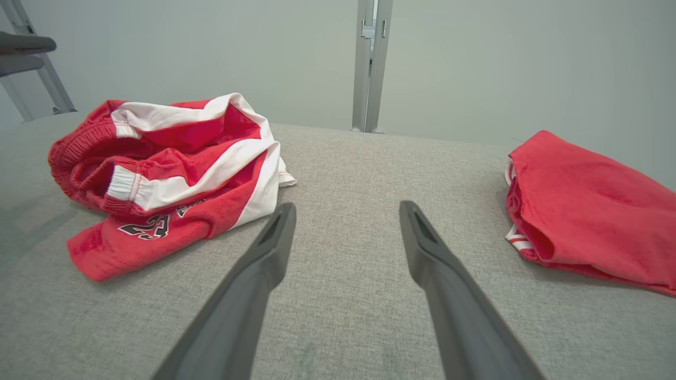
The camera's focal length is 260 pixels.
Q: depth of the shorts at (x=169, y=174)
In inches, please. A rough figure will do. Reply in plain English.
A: The camera is 8 in from the shorts at (x=169, y=174).
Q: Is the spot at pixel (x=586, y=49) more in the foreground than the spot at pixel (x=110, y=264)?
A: No
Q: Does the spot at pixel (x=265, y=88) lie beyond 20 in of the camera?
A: Yes
